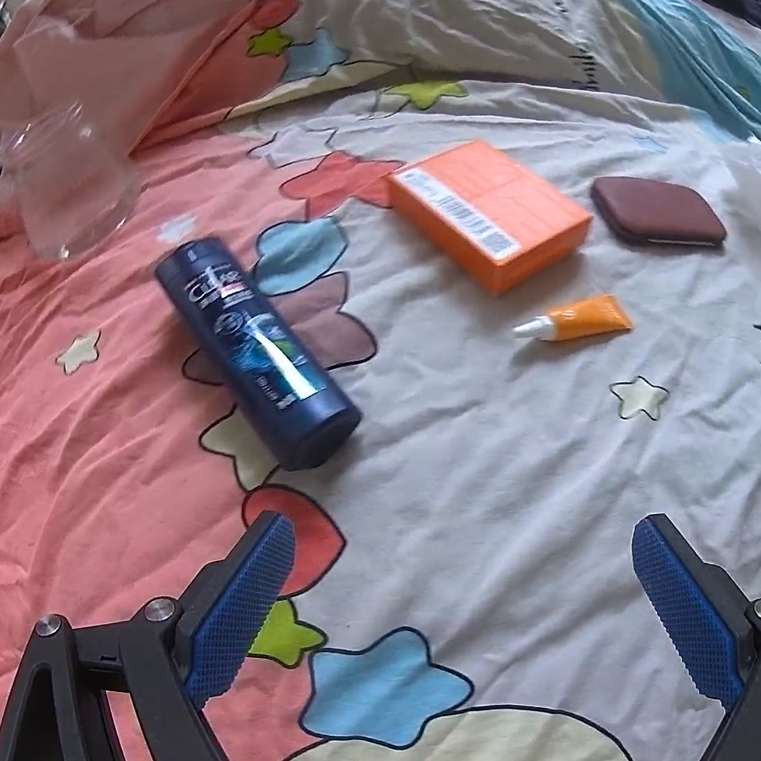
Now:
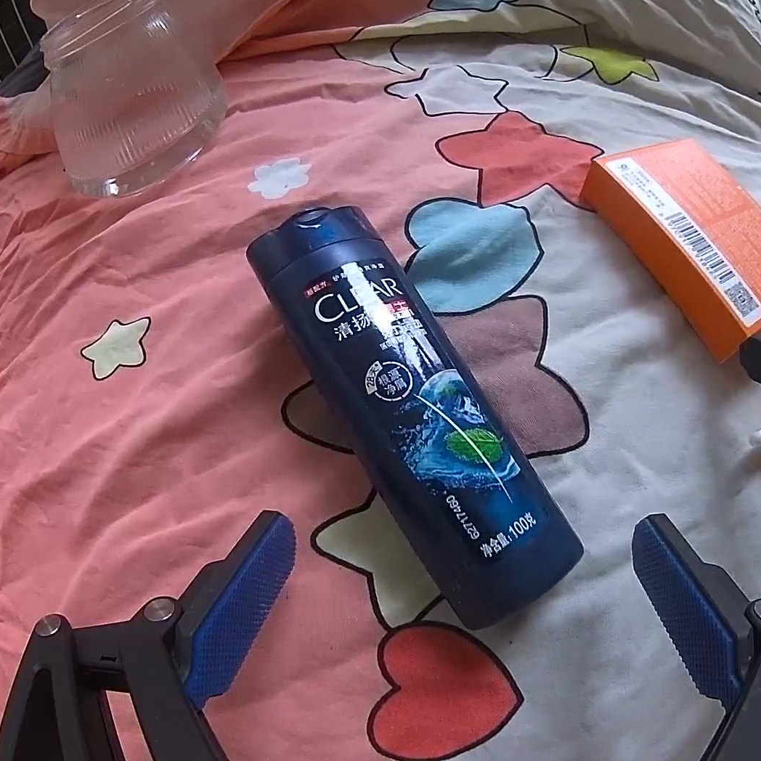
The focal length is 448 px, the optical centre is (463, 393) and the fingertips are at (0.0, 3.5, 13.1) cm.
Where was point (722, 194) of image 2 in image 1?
[496, 174]
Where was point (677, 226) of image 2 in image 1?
[445, 205]
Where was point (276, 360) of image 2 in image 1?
[178, 338]
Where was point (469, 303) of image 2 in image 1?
[296, 284]
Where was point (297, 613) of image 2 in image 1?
[191, 490]
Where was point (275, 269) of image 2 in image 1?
[168, 280]
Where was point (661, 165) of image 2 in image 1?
[442, 166]
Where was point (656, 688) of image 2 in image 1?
[461, 532]
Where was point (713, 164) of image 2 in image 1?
[494, 152]
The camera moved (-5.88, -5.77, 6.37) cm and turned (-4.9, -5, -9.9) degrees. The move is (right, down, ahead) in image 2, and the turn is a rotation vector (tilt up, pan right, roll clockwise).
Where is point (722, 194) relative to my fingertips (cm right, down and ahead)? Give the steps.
Match in image 1: (496, 174)
Lens distortion: too large to triangulate
Depth ≈ 16.6 cm
Right of the camera ≈ 12.0 cm
Down from the camera ≈ -9.2 cm
From the fingertips = (right, down, depth) - fingertips = (12.0, -9.2, 16.6) - (0.0, 3.5, 13.1) = (12.0, -12.7, 3.5) cm
Would closing now pinch that exact spot? no
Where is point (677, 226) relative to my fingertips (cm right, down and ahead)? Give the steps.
Match in image 1: (445, 205)
Lens distortion: too large to triangulate
Depth ≈ 15.5 cm
Right of the camera ≈ 8.5 cm
Down from the camera ≈ -6.7 cm
From the fingertips = (right, down, depth) - fingertips = (8.5, -6.7, 15.5) - (0.0, 3.5, 13.1) = (8.5, -10.2, 2.4) cm
Would closing now pinch that exact spot? no
